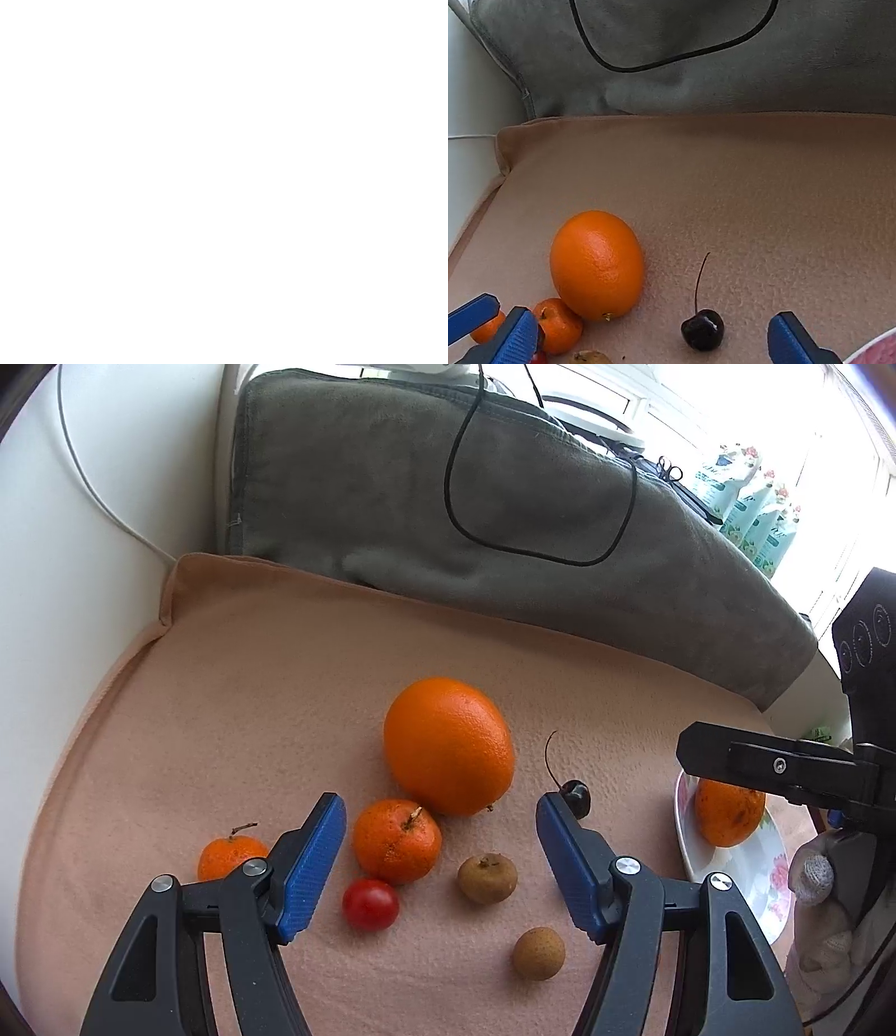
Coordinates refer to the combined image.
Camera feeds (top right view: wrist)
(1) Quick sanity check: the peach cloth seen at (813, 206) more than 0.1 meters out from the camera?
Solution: Yep.
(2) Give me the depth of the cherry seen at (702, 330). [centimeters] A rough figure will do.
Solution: Close to 18 centimeters.
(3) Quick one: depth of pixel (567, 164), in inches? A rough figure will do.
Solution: The depth is 14 inches.
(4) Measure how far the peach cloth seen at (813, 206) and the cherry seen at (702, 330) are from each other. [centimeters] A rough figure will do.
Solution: That's roughly 11 centimeters.
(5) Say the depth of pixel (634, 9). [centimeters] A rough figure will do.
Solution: 23 centimeters or so.
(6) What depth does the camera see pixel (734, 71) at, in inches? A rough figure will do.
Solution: 9 inches.
